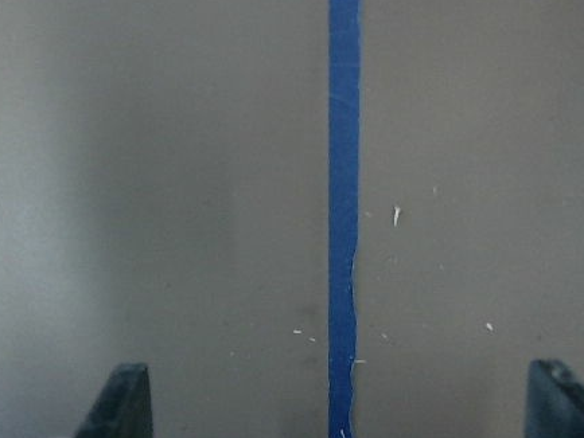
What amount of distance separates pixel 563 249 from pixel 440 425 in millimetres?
77

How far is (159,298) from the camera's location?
0.22 m

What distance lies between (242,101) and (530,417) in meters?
0.12

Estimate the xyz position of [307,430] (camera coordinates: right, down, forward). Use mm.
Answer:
(6, 78, 231)

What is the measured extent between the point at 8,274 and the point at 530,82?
186 millimetres

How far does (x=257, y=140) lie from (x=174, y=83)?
1.26 inches

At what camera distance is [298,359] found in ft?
0.74

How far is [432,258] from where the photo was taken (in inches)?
8.46

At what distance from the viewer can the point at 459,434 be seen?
0.759 feet

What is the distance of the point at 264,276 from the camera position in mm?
217

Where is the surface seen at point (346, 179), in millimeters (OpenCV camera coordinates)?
(18, -13, 208)

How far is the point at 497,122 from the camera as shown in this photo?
8.02 inches

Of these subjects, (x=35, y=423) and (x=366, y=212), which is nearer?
(x=366, y=212)

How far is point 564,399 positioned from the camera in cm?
12.2

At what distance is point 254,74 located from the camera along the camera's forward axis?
0.20 meters

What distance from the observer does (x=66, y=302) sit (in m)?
0.22

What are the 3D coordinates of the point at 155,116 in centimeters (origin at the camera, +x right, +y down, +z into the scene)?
(-4.4, -3.3, 20.4)

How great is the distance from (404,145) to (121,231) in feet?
0.32

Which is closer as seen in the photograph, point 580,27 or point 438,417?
point 580,27

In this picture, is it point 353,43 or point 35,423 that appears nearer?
point 353,43
